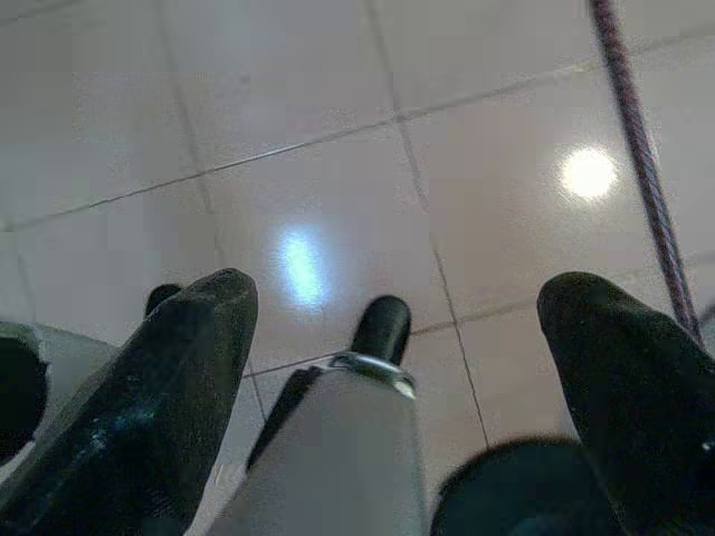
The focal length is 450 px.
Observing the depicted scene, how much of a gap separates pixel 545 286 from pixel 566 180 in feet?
1.975

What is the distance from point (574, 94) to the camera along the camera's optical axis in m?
0.630

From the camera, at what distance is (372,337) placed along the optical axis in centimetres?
61.4

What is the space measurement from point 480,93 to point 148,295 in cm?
55.8

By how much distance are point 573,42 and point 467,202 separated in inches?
10.72

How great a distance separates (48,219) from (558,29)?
30.76 inches

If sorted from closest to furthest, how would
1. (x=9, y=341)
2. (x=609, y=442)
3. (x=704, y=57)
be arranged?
(x=609, y=442)
(x=9, y=341)
(x=704, y=57)

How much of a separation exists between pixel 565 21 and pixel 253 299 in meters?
0.712

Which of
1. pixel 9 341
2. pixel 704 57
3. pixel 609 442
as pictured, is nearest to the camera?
pixel 609 442

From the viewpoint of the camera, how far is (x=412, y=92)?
0.635 metres

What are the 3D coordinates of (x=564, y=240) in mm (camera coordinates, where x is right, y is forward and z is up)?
(296, 632, 33)

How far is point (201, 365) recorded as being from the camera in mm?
71

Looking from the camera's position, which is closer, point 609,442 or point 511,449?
point 609,442

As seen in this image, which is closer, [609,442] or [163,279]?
[609,442]

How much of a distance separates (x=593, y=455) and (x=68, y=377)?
0.351 m

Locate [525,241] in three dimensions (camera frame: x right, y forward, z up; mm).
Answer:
(241, 633, 32)

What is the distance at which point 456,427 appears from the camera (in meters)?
0.644

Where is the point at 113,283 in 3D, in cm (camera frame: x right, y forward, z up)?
(-35.1, 64.5, -2.7)

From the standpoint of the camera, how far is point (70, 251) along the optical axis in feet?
2.118

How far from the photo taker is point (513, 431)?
2.097 feet

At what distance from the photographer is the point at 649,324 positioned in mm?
71

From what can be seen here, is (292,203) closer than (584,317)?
No

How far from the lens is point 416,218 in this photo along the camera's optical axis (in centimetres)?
63.7
